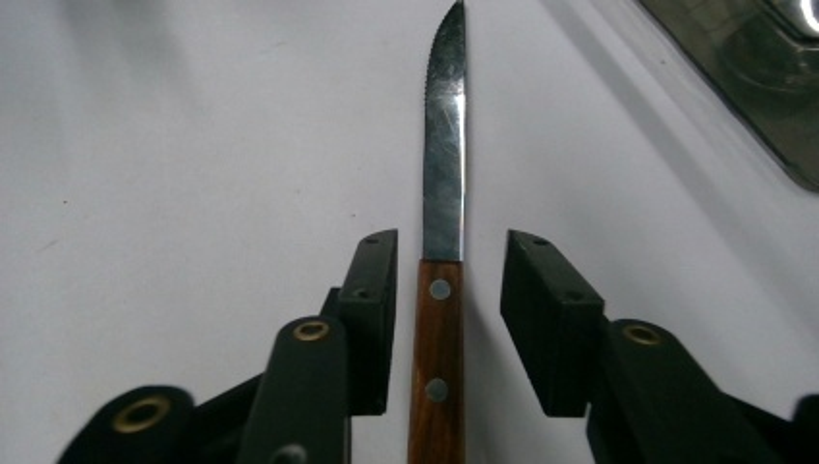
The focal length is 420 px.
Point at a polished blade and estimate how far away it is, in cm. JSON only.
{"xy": [445, 130], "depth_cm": 14.7}
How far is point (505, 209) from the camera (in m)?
0.137
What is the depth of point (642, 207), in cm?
13.4
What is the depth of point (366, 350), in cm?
7.3
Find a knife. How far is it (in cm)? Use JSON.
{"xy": [435, 412], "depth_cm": 11.1}
